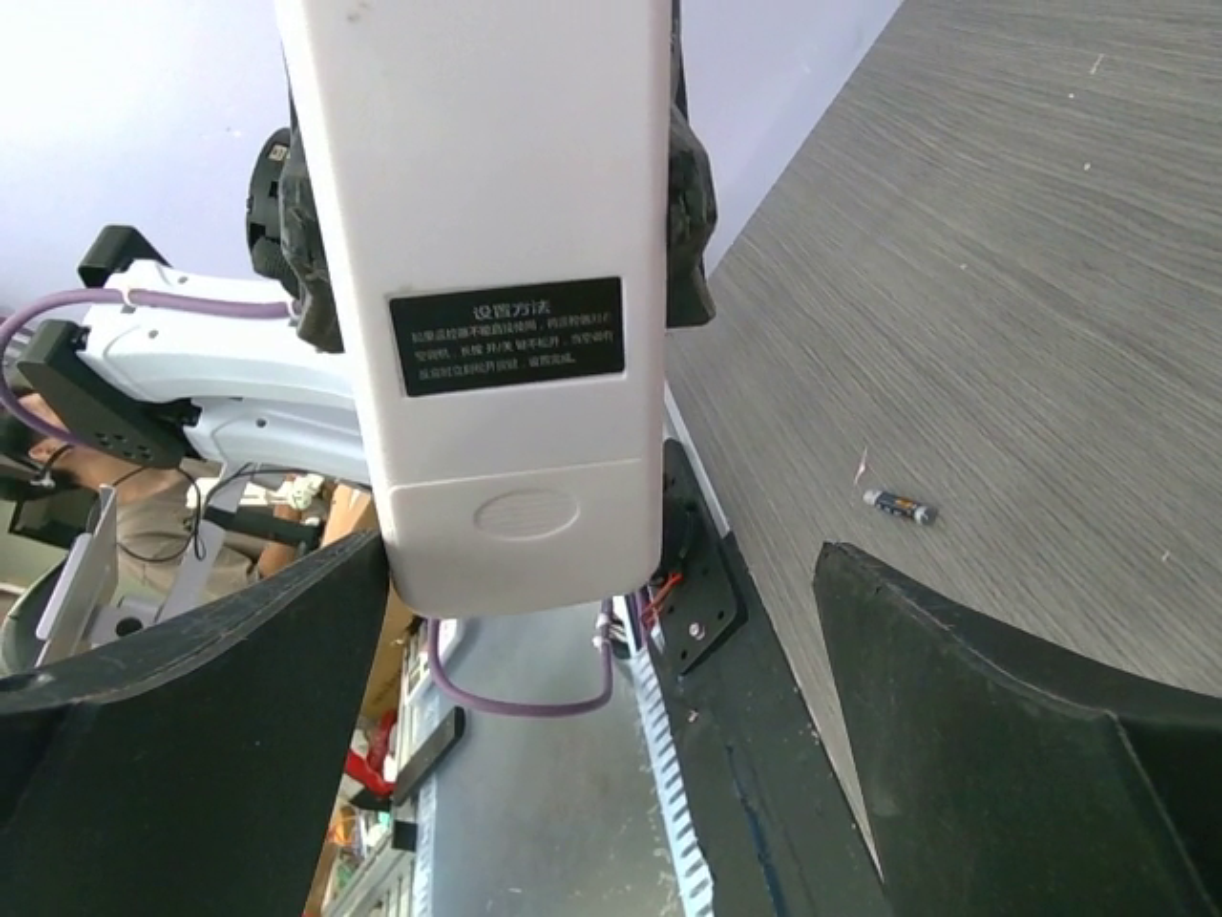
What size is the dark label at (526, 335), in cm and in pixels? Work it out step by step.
Physical size ~ 3.5 cm
Edges: (398, 348), (620, 326)
Size in the image = sqrt((620 - 398)**2 + (348 - 326)**2) = 223 px
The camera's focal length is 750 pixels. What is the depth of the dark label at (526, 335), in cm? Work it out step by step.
Distance from the camera = focal length * physical size / size in the image = 750 * 3.5 / 223 = 11.8 cm
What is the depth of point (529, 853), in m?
0.57
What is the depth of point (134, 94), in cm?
59.7
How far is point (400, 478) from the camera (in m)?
0.13
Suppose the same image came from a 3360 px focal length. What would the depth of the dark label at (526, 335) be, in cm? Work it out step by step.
Distance from the camera = focal length * physical size / size in the image = 3360 * 3.5 / 223 = 52.7 cm
